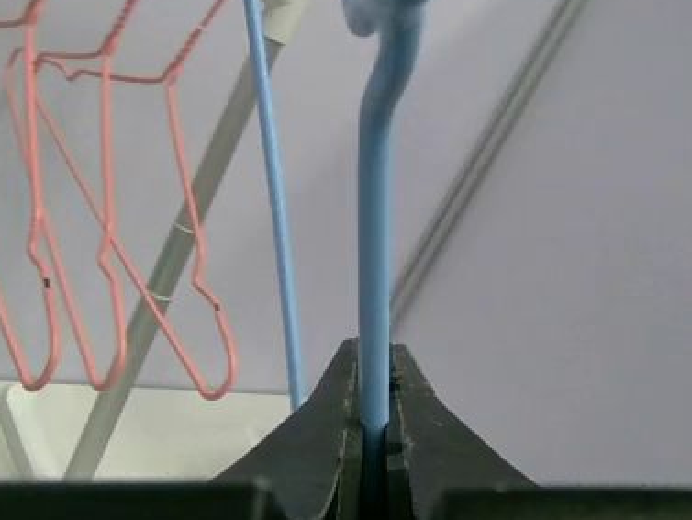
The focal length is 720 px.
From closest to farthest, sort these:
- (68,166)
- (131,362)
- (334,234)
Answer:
1. (131,362)
2. (68,166)
3. (334,234)

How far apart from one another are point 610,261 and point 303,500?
0.933 m

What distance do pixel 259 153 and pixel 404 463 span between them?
2.620ft

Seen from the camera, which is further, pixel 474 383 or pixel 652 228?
pixel 474 383

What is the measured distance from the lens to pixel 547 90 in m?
1.046

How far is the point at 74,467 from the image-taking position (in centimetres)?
62.8

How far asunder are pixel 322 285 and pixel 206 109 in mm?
344

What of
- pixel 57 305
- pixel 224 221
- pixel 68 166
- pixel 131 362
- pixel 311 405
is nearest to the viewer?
pixel 311 405

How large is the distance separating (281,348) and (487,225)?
35.9cm

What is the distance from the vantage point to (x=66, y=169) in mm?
737

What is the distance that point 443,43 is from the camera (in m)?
0.944

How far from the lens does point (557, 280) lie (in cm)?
98.3

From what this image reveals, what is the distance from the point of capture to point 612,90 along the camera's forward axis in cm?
97.7

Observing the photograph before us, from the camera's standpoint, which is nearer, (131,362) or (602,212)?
(131,362)

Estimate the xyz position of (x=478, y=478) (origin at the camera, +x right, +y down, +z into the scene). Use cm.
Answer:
(1.5, 2.5, 8.1)

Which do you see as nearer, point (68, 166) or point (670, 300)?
point (68, 166)

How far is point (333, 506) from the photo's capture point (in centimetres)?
7.3

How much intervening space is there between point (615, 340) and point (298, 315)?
0.444 metres

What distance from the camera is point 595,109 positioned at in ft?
3.246

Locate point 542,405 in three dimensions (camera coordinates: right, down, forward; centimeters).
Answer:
(27.0, 20.0, 96.5)

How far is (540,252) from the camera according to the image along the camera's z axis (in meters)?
1.008

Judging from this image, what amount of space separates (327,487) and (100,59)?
695 millimetres

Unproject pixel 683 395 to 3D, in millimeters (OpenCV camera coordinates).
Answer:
(412, 166, 842)
